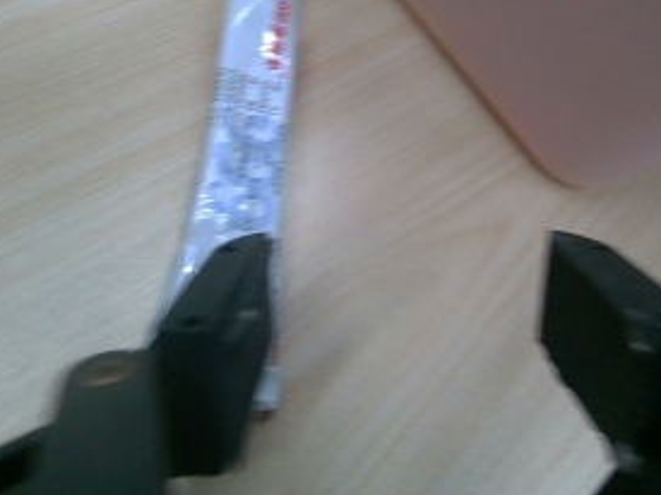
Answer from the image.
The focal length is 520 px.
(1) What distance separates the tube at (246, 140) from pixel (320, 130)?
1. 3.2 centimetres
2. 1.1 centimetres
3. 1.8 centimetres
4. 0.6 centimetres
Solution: 1
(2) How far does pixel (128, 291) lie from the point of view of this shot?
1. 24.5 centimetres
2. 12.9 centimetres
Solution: 2
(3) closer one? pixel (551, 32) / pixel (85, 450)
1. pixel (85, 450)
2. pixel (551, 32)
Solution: 1
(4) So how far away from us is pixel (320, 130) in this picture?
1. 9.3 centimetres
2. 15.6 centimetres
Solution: 2
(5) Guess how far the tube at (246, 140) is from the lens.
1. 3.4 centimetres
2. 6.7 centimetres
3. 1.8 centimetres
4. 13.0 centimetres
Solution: 4
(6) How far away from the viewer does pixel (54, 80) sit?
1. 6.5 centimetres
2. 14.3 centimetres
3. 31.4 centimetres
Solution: 2
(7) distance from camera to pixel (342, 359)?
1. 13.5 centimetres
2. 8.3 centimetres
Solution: 1
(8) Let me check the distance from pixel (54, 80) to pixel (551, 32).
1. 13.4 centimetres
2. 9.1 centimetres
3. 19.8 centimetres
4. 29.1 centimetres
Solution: 1
